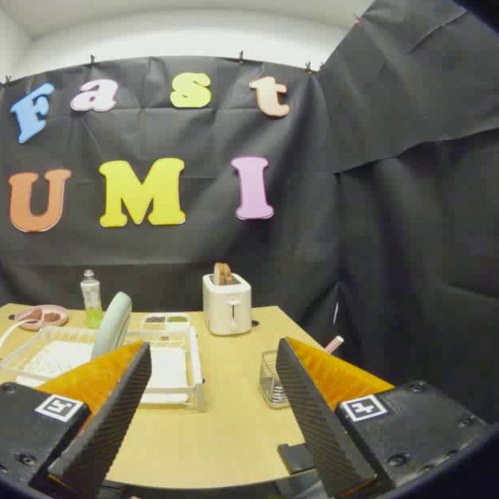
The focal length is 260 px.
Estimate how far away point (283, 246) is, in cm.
110.3
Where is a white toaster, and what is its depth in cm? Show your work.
Pixel: (227, 304)
Opposite edges: (203, 305), (249, 303)
Apparent span = √((249 - 203)² + (305 - 303)²) = 46 px
Real span ≈ 13.1 cm
Depth = focal length × real span / apparent span = 260 × 13.1 / 46 = 74.0 cm
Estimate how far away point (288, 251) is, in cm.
110.6
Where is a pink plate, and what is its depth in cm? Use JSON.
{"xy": [42, 316], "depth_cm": 71.3}
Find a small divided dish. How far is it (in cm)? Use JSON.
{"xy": [166, 319], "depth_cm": 80.8}
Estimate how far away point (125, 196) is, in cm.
99.5
